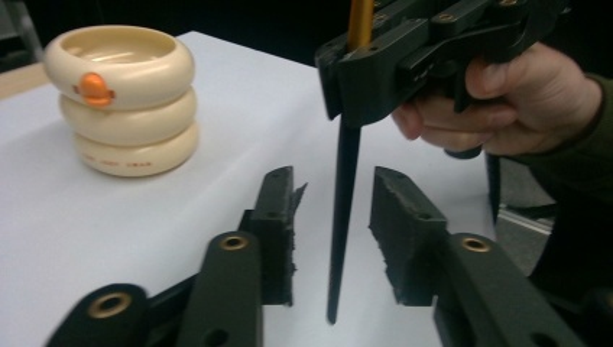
**What's the range from the camera to the small orange knob @ (94, 86) (centimetres)?**
20.5

**Which object, pixel (86, 42) or pixel (25, 31), has more distance to the camera?**
pixel (25, 31)

**Find the distance between pixel (331, 93) and the small orange knob @ (94, 86). I need it in centimetres.**
18.0

**camera to pixel (331, 93) longer than camera to pixel (93, 135)?**
Nope

**closest to cam between pixel (359, 206) and pixel (434, 106)?**
pixel (434, 106)

**Find the distance between pixel (226, 125) and the camera. I need it in centimetres.**
34.8

